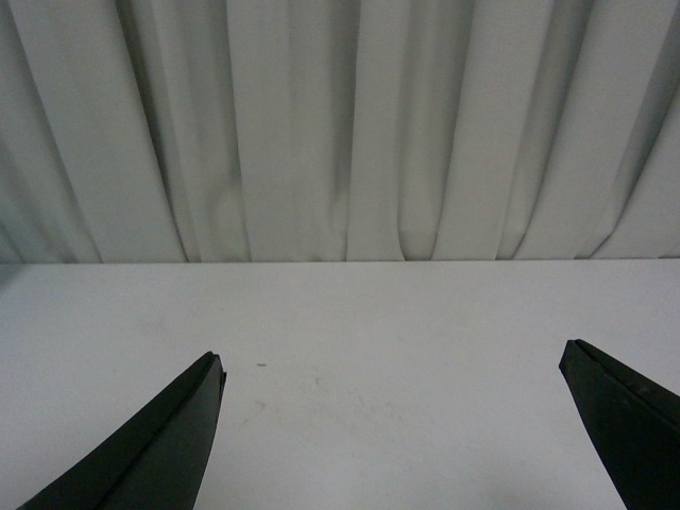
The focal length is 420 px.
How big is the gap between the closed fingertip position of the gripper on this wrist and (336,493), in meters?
0.288

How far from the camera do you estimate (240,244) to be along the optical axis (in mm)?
570

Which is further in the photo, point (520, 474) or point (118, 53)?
point (118, 53)

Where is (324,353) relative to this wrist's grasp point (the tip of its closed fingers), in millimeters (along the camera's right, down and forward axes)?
(-26, 82, 375)

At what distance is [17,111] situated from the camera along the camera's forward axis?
0.458 m

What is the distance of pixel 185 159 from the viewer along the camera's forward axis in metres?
0.493

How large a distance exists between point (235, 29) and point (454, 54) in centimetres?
22.1

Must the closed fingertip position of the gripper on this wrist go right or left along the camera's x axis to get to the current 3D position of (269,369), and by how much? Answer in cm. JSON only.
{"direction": "left", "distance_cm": 8.4}

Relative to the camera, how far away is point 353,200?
1.671 ft

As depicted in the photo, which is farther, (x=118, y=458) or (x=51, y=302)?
(x=51, y=302)

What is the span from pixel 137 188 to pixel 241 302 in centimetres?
19.1

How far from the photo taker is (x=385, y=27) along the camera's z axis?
1.296 feet

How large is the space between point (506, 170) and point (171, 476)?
48.1cm

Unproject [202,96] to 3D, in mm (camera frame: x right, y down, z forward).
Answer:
(-151, -180, 461)

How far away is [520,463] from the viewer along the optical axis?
35.7 centimetres

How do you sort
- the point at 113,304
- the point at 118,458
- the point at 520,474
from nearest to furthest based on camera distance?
the point at 118,458 < the point at 520,474 < the point at 113,304

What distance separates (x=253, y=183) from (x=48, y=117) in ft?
0.753

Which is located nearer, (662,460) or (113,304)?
(662,460)

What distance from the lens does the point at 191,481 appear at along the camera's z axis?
0.084m

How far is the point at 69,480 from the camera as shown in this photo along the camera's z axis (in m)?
0.063

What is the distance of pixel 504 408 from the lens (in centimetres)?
40.7

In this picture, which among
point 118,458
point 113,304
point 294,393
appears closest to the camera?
point 118,458

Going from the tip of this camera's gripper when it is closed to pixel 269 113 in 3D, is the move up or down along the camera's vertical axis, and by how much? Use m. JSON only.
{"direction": "up", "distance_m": 0.180}

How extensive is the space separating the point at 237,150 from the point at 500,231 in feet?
1.116

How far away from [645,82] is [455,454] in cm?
40.9

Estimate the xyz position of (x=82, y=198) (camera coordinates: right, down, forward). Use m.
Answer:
(-0.321, -0.077, 0.521)

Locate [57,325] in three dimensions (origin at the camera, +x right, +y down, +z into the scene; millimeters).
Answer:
(-349, 81, 518)
